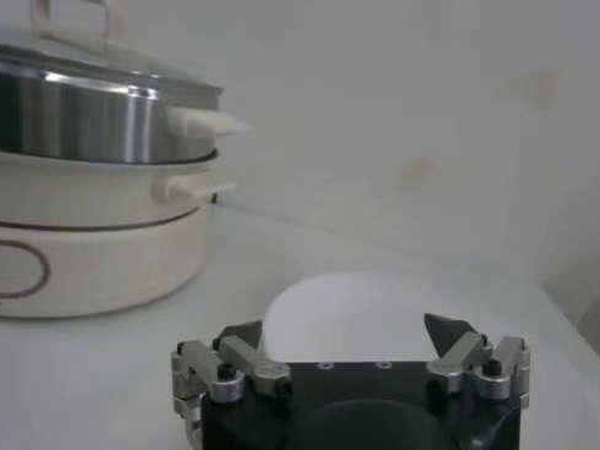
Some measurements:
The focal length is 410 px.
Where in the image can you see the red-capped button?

not in view

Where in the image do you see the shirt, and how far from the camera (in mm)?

shirt not visible

